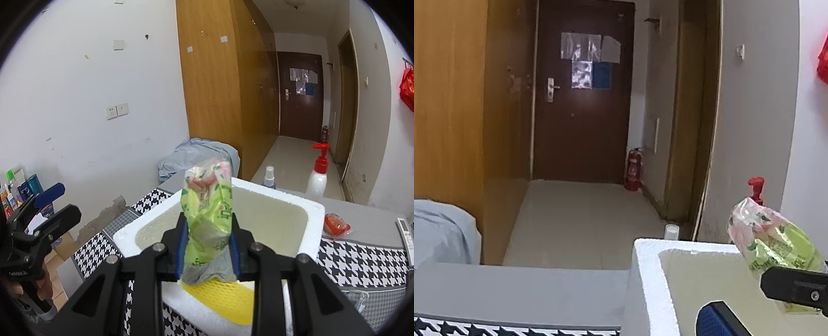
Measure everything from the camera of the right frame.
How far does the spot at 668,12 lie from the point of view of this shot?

It's roughly 3.103 m from the lens.

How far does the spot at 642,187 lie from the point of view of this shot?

It's roughly 3.828 m from the lens.

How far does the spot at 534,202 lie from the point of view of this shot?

It's roughly 3.195 m from the lens.

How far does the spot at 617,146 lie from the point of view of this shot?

It's roughly 4.020 m from the lens.

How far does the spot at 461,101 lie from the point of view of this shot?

It's roughly 1.276 m from the lens.

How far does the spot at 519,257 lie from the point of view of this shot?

It's roughly 2.108 m from the lens.

